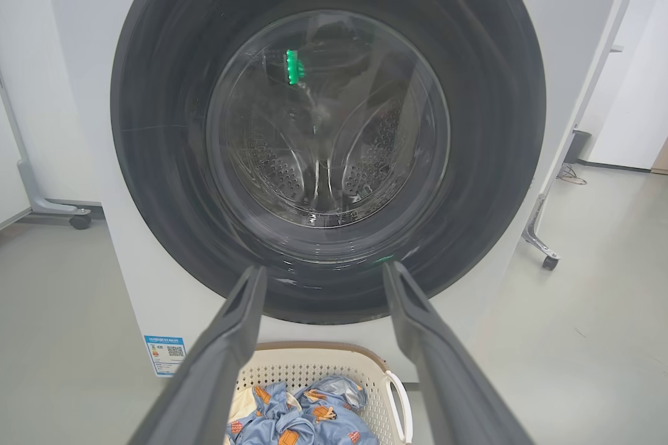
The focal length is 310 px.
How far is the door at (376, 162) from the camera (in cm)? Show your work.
True size ~ 45.7 cm
Edge pixels: (119, 162), (537, 162)
Size in pixels = 537 - 119 = 418 px
Depth = focal length * true size / size in pixels = 310 * 45.7 / 418 = 33.9 cm
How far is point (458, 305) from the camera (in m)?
0.492
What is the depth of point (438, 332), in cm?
7.8
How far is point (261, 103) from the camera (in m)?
0.381
